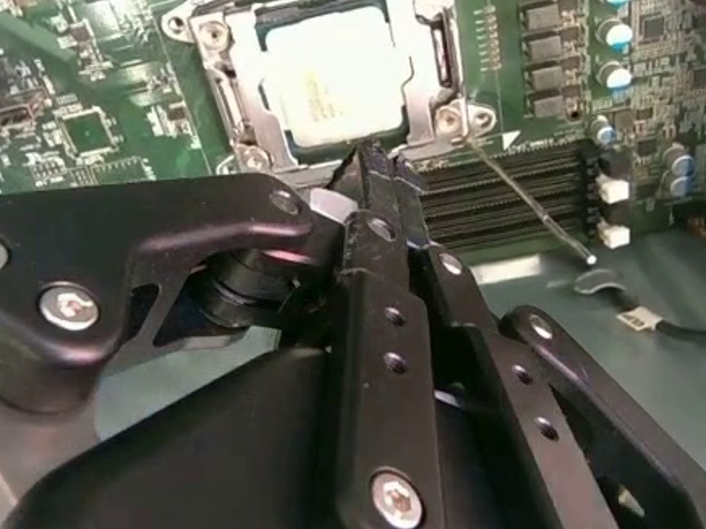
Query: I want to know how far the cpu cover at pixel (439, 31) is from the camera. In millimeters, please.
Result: 203 mm
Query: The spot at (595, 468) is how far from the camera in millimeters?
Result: 103 mm
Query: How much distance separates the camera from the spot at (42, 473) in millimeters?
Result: 64 mm
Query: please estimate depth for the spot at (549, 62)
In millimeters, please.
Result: 212 mm
